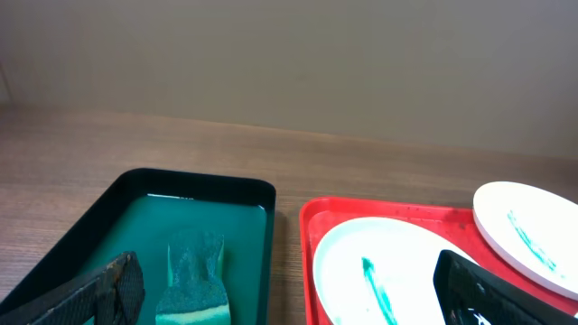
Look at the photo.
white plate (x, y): <529, 236>
